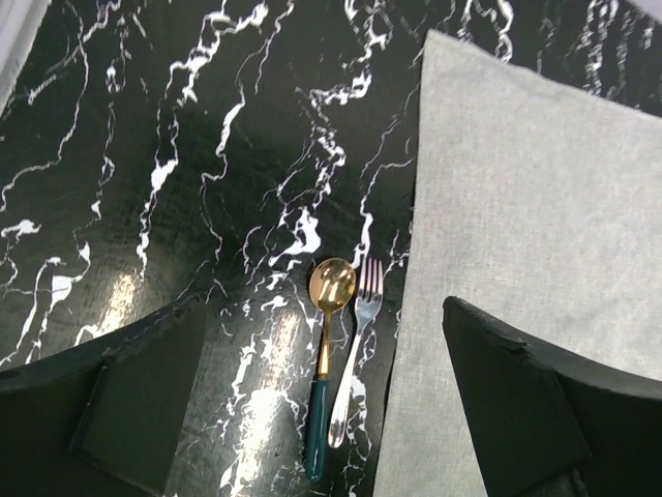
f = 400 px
the silver fork @ <359, 342> horizontal side vs hand = right
the gold spoon @ <327, 311> fingertip range = 19.5 centimeters
the silver fork @ <359, 342> offset from the gripper tips along pointing direction = 9.1 centimeters
